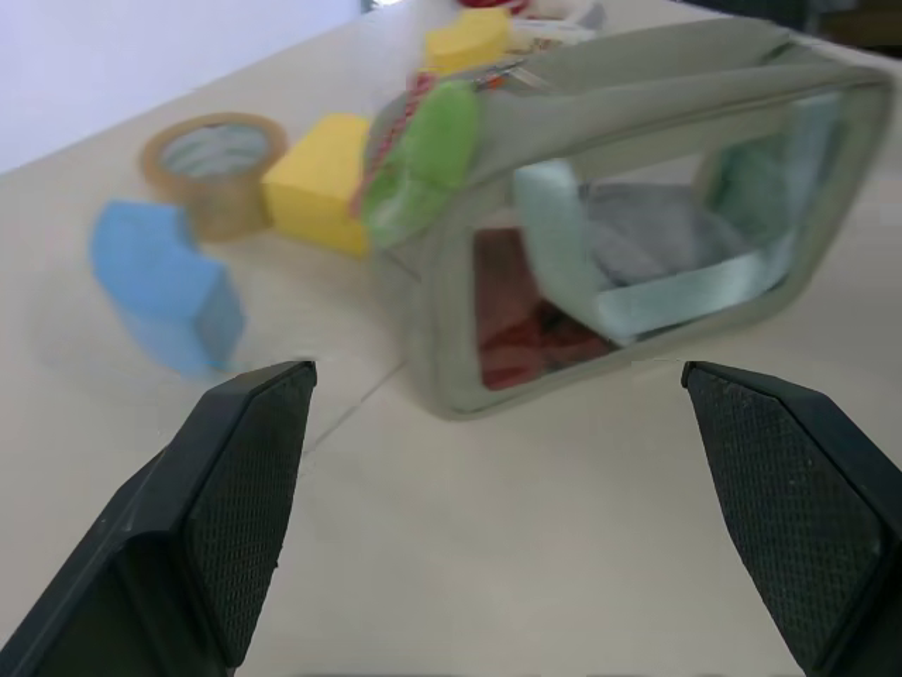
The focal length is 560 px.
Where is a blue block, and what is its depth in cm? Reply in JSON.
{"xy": [174, 296], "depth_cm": 30.7}
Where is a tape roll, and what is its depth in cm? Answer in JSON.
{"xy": [205, 162], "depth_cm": 42.4}
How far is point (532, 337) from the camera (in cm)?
30.2
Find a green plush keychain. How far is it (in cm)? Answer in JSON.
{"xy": [427, 165], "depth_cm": 20.3}
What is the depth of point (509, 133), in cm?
22.1
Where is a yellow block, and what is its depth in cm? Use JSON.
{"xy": [312, 184], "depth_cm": 37.9}
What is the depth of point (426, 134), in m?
0.198
